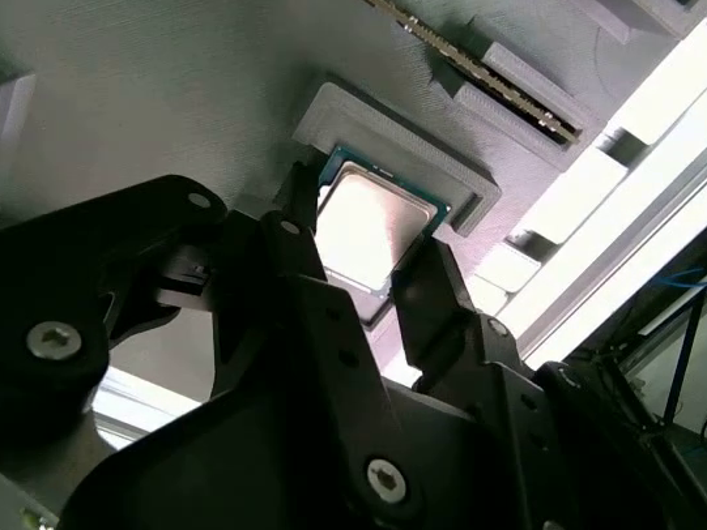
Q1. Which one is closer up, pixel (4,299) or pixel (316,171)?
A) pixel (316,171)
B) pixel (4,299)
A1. B)

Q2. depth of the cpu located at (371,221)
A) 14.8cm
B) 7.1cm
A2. A)

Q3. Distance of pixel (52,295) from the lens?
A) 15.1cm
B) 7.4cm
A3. B)

